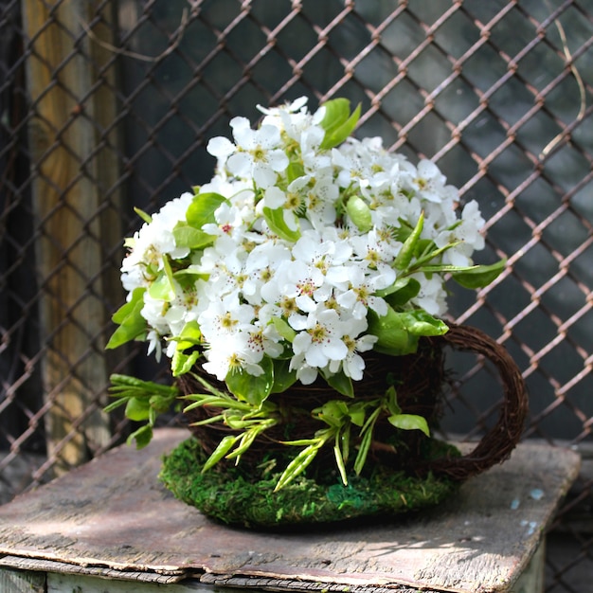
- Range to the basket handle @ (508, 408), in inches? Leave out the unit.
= 33.7
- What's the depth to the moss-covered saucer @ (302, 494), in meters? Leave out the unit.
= 0.829
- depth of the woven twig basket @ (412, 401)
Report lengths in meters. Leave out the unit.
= 0.853
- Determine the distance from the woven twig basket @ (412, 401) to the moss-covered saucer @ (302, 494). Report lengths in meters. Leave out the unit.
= 0.097
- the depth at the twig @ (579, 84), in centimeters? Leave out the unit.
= 106.9
